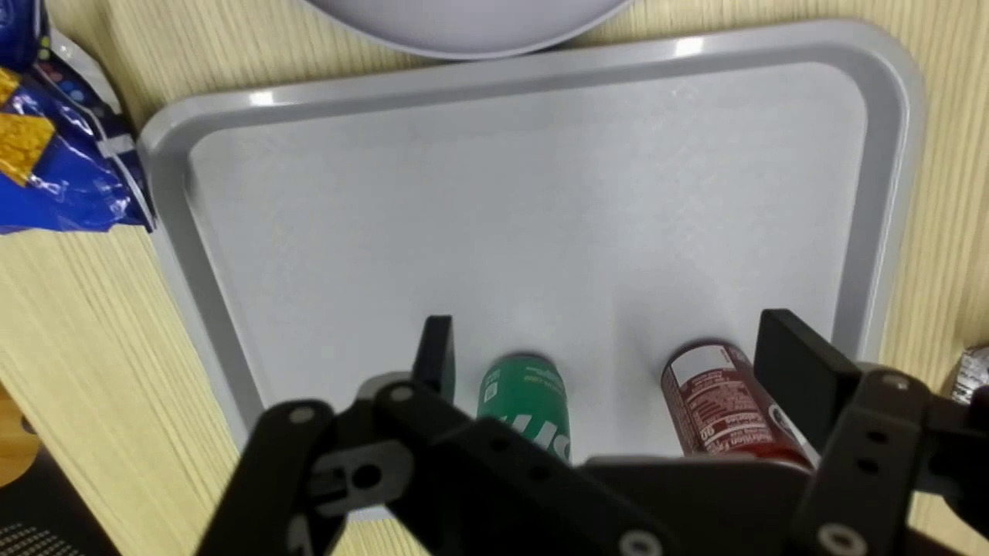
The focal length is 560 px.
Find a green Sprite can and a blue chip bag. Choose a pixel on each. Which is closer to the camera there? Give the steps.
Green Sprite can: pixel (523, 392), depth: about 32.6 cm
Blue chip bag: pixel (70, 164), depth: about 27.4 cm
Depths: 27.4 < 32.6
Answer: blue chip bag
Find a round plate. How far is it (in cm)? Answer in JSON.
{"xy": [454, 29], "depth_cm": 27.5}
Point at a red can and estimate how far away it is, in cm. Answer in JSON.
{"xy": [729, 419], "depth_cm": 28.9}
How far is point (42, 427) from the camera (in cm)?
41.0
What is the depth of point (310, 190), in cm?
32.1
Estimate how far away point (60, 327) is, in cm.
37.1
